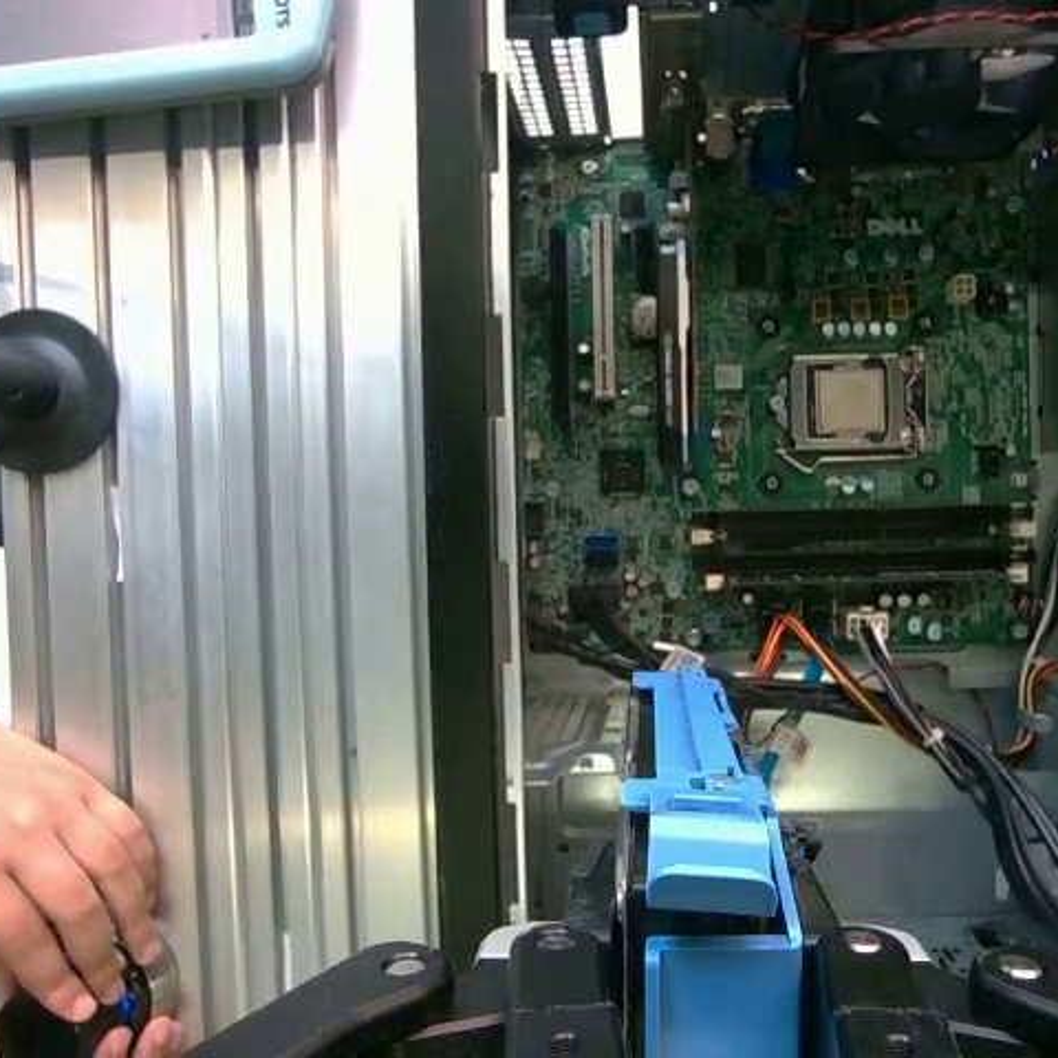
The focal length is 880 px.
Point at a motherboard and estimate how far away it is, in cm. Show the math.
Pixel: (779, 380)
Edge pixels: (773, 190), (773, 613)
Apparent size = 613 − 190 = 423 px
Real size ≈ 20.1 cm
Distance from the camera = focal length × real size / apparent size = 880 × 20.1 / 423 = 41.8 cm
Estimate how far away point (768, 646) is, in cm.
38.0
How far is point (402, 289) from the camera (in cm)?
43.6
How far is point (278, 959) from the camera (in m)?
0.449
